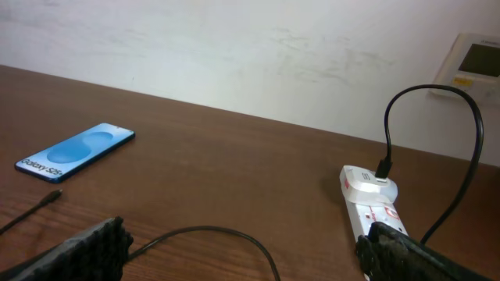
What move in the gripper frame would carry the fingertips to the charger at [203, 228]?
left 55 millimetres, then down 154 millimetres, then forward 163 millimetres

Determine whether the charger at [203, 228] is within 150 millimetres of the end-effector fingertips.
nope

